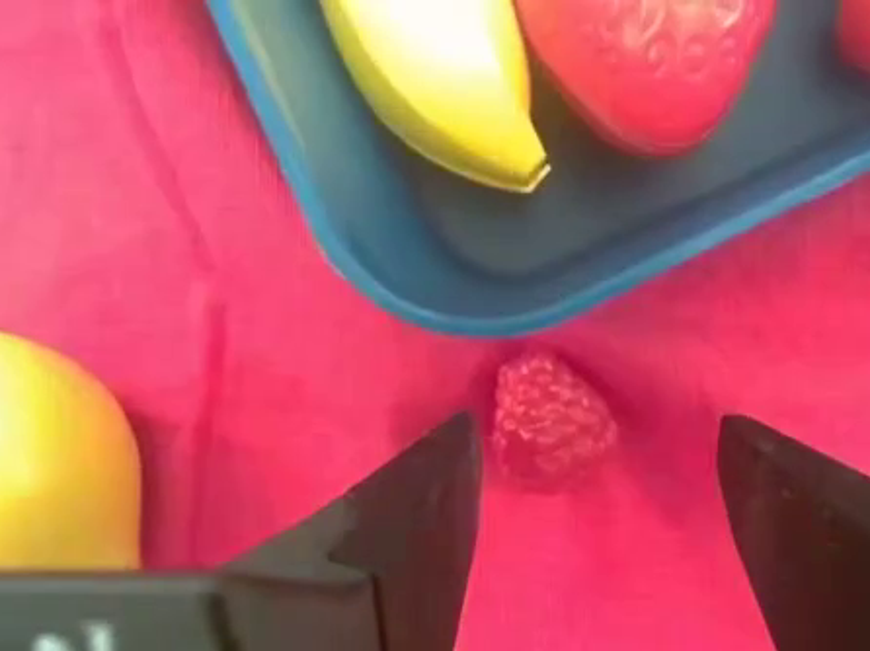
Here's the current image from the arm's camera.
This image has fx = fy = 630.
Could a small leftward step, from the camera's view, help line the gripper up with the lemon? yes
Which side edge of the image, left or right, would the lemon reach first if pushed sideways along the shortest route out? left
